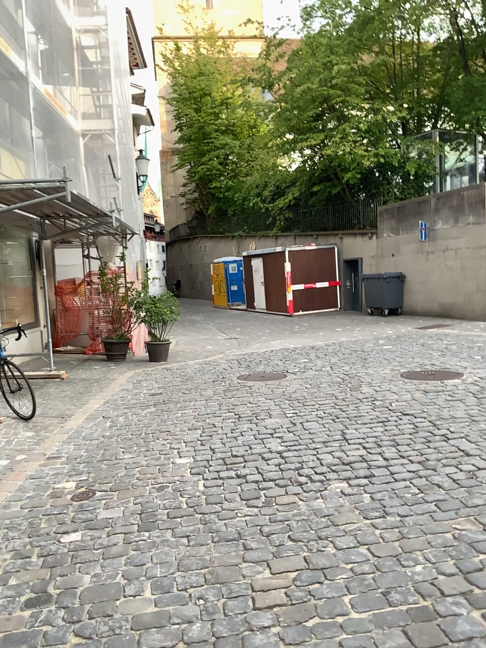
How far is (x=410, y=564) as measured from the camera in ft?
8.59

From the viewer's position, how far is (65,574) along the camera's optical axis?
2.74m

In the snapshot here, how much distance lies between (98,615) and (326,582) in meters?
1.05

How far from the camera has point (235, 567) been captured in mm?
2707

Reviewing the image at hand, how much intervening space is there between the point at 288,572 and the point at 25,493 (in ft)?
6.88

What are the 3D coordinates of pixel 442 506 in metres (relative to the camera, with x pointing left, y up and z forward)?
(-1.18, -1.09, 3.20)

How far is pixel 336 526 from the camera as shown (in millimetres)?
3051

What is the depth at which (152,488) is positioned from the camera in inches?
147

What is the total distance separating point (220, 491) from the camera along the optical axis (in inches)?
143

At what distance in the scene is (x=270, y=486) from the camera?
3684 mm

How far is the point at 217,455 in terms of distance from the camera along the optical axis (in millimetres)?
4340

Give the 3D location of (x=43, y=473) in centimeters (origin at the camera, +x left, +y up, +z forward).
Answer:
(154, -116, 414)

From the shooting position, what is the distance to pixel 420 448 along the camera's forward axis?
4211 mm

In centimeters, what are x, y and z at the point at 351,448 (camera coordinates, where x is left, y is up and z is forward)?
(-86, -101, 433)
